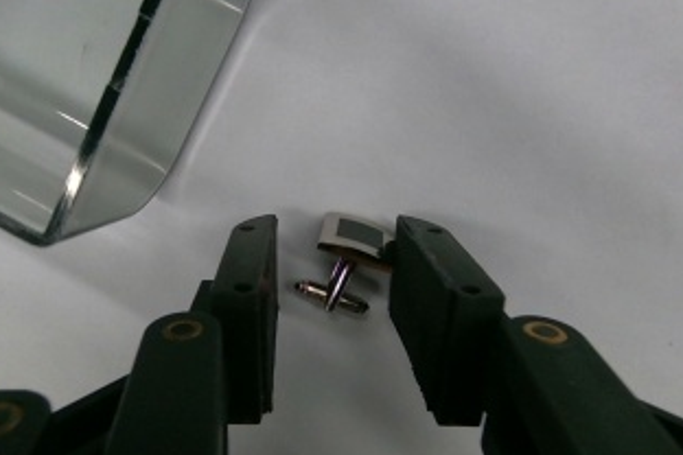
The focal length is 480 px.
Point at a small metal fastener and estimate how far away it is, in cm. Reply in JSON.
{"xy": [355, 239], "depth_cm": 9.8}
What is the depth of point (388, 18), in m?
0.101
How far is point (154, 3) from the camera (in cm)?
6.1
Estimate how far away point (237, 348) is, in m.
0.072
